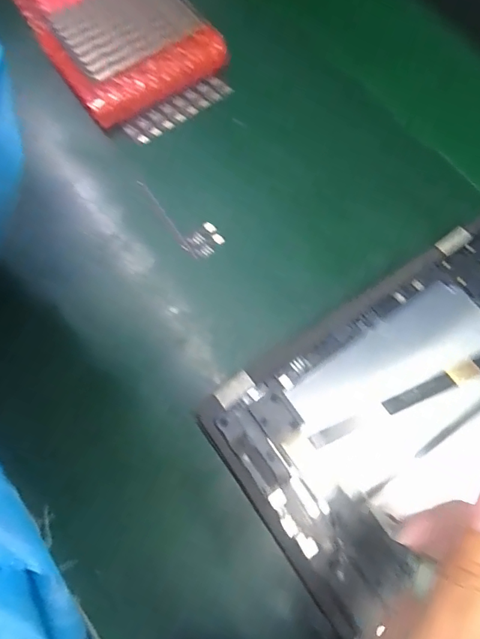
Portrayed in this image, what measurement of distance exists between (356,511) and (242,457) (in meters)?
0.071

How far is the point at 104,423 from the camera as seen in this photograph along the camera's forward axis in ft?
1.036

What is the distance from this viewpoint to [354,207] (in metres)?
0.362

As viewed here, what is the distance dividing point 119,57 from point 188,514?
0.353 metres

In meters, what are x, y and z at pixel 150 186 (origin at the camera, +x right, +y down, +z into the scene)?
(-0.069, -0.104, 0.374)

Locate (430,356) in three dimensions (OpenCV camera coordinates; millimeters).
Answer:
(119, 23, 284)

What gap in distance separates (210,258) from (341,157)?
14.5 cm

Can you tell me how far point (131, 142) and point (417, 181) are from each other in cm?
23.2

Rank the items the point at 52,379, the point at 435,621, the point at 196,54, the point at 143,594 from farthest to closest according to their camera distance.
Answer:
1. the point at 196,54
2. the point at 52,379
3. the point at 143,594
4. the point at 435,621

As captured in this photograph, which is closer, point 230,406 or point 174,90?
point 230,406

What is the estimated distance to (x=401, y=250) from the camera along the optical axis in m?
0.324

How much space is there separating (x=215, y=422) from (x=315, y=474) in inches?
2.65

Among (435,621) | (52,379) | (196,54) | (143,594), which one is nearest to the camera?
(435,621)

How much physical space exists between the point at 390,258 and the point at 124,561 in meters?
0.261

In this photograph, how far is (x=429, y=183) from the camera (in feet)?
1.166

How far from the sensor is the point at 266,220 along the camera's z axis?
0.367 metres

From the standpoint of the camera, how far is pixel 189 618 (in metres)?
0.268

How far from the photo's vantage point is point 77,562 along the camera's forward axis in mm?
281

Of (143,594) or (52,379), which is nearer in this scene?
(143,594)

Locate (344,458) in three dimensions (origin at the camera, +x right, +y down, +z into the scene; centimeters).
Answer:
(6.1, 8.1, 26.5)

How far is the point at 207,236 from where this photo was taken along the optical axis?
1.153 feet

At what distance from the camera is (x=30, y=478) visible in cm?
30.1

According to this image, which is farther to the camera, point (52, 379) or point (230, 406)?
point (52, 379)
